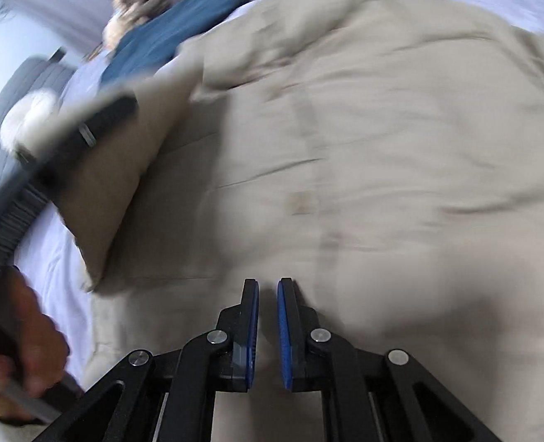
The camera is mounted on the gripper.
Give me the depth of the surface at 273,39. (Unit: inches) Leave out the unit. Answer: 7
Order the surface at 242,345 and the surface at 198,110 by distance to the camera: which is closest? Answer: surface at 242,345
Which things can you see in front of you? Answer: I can see a khaki garment, pale patterned bedding, some blue fabric, a blurry dark object at the left, and my black gripper fingers.
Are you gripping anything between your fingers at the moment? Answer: No, nothing appears to be held between my two fingers.
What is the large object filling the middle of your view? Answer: It is a beige or khaki piece of clothing, laid out with seams and wrinkles showing.
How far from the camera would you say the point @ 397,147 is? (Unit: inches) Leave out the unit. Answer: 5
